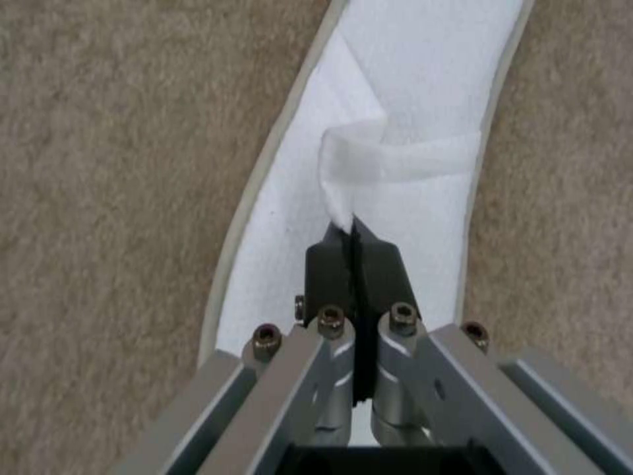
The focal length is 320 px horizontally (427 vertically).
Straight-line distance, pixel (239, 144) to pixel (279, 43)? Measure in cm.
4.3 centimeters
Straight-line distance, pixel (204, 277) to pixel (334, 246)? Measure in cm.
6.1 centimeters
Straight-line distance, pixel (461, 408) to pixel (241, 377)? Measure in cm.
5.1 centimeters
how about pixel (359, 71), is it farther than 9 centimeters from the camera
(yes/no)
yes
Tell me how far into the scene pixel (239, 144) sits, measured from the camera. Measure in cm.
14.8 centimeters
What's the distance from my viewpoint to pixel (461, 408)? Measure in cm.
6.9 centimeters
